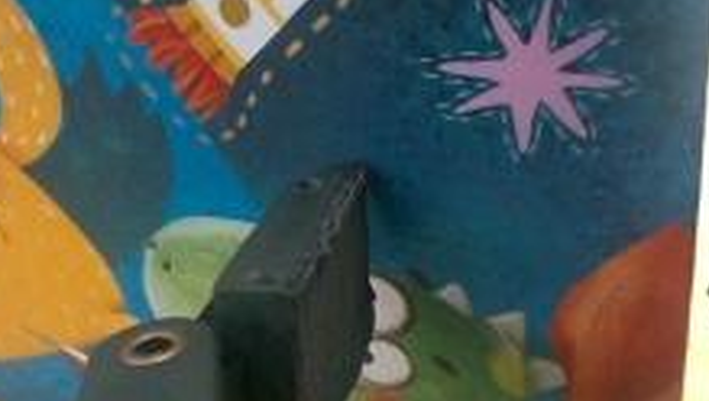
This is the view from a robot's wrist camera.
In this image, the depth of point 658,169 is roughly 3.3 in.
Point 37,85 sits 5.0 in from the camera.
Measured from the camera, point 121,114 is 4.8 in away.
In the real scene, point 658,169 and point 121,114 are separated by 3.3 in, point to point.
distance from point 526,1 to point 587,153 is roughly 0.8 in
